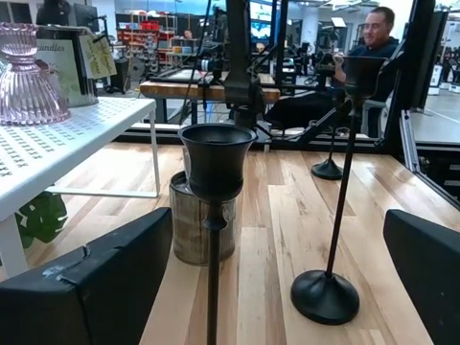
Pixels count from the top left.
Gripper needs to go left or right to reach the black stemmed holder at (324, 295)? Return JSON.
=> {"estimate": "right"}
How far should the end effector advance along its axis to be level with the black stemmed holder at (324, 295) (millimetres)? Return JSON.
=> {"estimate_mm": 147}
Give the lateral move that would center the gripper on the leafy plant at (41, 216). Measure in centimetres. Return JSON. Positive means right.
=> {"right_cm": -23}
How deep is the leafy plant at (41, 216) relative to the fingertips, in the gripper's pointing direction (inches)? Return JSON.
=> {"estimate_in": 7}
